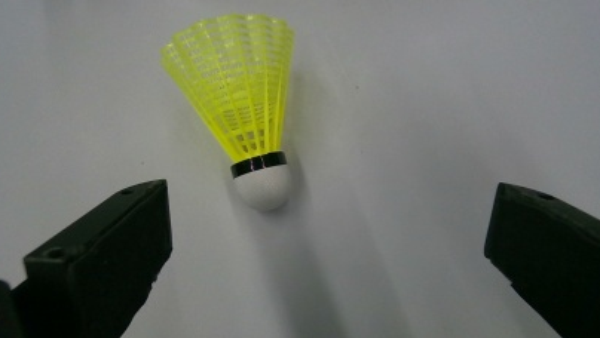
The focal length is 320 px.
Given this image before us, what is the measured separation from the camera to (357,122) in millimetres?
177

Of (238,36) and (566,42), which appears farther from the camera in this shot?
(566,42)

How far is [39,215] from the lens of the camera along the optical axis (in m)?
0.17

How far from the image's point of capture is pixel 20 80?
19.6 cm

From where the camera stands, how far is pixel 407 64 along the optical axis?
189 millimetres

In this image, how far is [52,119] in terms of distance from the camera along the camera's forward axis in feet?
0.61

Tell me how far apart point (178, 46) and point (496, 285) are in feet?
0.57

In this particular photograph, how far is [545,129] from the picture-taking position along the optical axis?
0.17m

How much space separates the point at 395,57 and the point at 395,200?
8.9cm

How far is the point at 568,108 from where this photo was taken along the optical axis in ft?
0.57

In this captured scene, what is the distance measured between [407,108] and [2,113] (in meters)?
0.24

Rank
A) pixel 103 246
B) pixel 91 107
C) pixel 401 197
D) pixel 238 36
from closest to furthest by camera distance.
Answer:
pixel 103 246
pixel 238 36
pixel 401 197
pixel 91 107

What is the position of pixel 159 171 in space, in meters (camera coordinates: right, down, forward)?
(-0.075, 0.001, 0.171)

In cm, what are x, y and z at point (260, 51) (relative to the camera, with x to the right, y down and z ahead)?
(-1.7, -5.0, 13.5)

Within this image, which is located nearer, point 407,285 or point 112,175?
point 407,285

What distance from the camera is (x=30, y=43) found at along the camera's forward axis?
206mm

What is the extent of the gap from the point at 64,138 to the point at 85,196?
40mm

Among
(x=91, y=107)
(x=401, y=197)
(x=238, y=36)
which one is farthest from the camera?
(x=91, y=107)

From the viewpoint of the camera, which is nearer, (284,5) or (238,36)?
(238,36)

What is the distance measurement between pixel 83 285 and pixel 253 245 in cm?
10.9

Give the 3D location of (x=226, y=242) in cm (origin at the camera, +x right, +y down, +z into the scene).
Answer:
(-3.6, 3.6, 15.6)

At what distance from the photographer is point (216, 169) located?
6.69 inches

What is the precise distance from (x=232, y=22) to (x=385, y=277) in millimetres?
129
